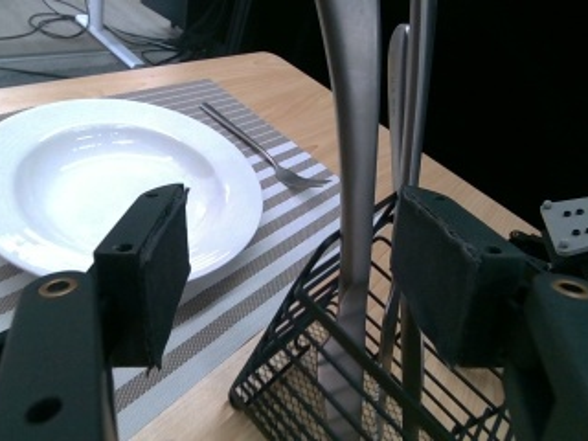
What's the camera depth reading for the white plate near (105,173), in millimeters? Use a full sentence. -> The photo places the white plate near (105,173) at a depth of 323 millimeters.
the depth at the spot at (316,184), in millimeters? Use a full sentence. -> The spot at (316,184) appears at a camera distance of 420 millimeters.
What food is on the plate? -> None; the plate is empty.
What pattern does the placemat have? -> It has grey and white stripes.
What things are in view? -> A plate, a fork, a placemat, a wire basket holding metal utensils, a wooden table, some cables and the gripper's fingers are in view.
